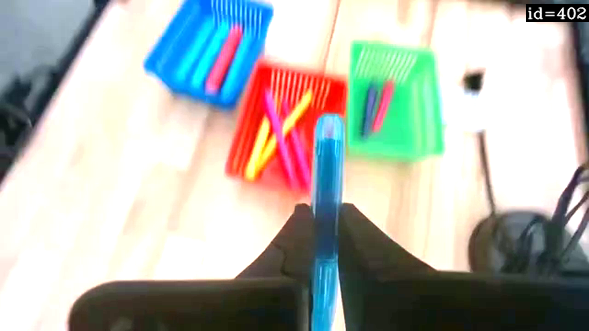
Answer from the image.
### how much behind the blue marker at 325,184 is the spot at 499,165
It's 0.300 meters deeper.

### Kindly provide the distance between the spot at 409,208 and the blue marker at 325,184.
~0.305 meters

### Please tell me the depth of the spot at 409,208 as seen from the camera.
About 0.369 meters from the camera.

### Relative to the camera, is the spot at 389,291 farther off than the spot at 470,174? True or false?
False.

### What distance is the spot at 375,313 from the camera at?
Somewhere near 0.061 meters.

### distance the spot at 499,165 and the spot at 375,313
Around 0.432 meters, point to point.

